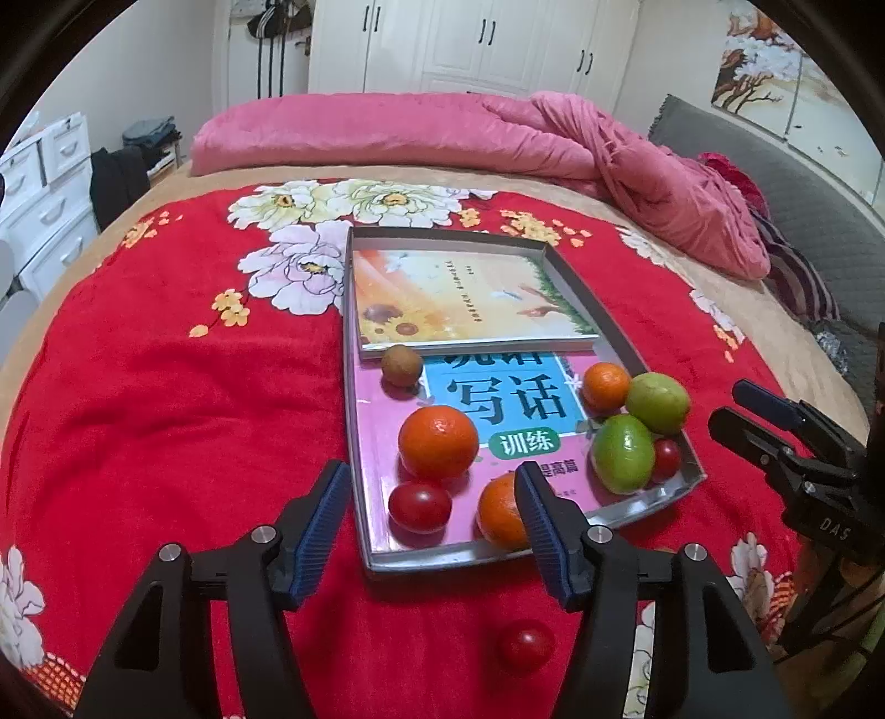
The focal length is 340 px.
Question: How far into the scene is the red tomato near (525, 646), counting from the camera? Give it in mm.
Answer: Close to 121 millimeters.

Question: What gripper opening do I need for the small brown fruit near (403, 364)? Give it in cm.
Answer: Roughly 2.7 centimeters.

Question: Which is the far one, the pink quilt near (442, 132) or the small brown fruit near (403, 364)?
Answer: That would be the pink quilt.

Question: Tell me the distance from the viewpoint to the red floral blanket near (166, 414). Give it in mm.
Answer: It's 178 millimeters away.

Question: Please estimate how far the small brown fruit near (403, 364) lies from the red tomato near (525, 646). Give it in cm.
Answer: Best guess: 17.4 centimeters.

